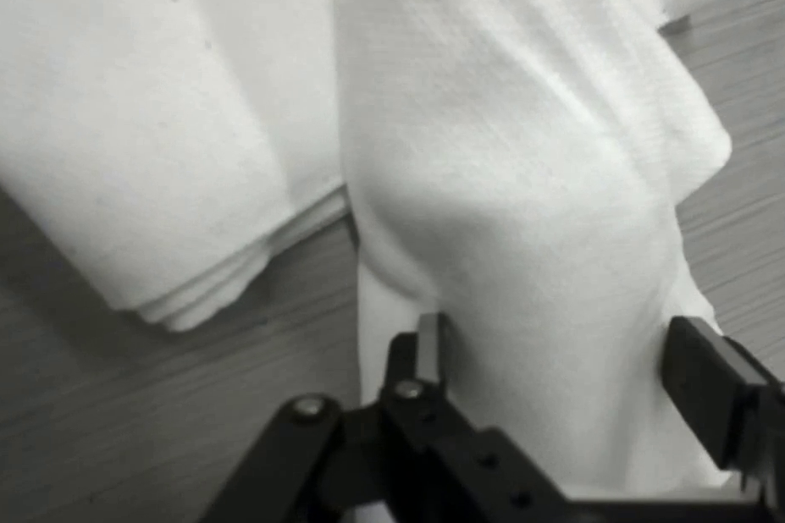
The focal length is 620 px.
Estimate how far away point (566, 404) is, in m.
0.154
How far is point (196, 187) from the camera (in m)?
0.134
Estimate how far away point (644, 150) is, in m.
0.145
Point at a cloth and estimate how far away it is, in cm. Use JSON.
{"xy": [533, 138], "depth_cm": 13.6}
